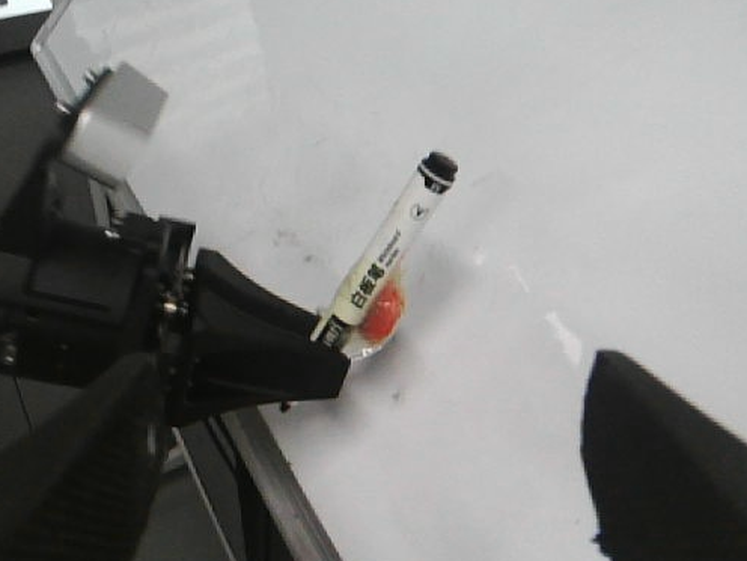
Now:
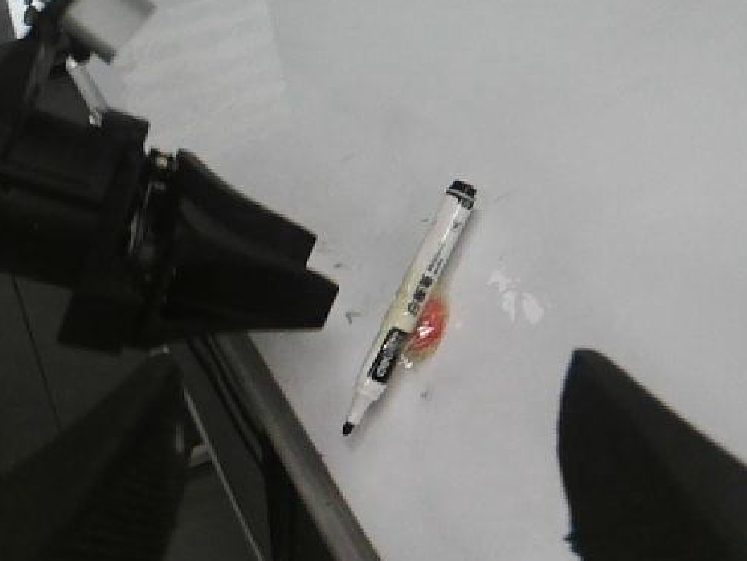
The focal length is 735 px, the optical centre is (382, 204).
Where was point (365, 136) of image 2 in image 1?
[336, 122]
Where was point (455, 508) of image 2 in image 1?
[431, 513]
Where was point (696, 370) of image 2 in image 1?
[682, 364]
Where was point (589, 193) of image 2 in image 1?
[569, 179]
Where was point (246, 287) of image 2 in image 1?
moved
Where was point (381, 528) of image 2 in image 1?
[354, 534]
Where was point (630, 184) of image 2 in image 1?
[611, 169]
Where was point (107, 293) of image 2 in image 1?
moved
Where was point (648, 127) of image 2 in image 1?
[630, 108]
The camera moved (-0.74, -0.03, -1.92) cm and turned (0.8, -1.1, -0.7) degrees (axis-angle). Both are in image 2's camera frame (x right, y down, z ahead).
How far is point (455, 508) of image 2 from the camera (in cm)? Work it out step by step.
Match in image 1: (431, 513)
Lens distortion: small
Corrected for the turn = (431, 513) rotated by (-0.8, 1.1, 0.7) degrees = (442, 526)
Shift in y = 526 - 508 = 18 px
Pixels from centre = 526 - 204 = 322 px
Depth = (focal length * move down - pixels from centre * move ahead) / shift = (735 * (-0.03) - 322 * (-1.92)) / 18 = (-22.05 - (-618.24)) / 18 = 596.19 / 18 = 33.1 cm
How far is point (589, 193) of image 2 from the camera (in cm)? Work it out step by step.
Match in image 1: (569, 179)
Lens distortion: small
Corrected for the turn = (569, 179) rotated by (-0.8, 1.1, 0.7) degrees = (584, 192)
Shift in x = 584 - 589 = -5 px, too small to triangulate
Depth by eye ~ 33.8 cm
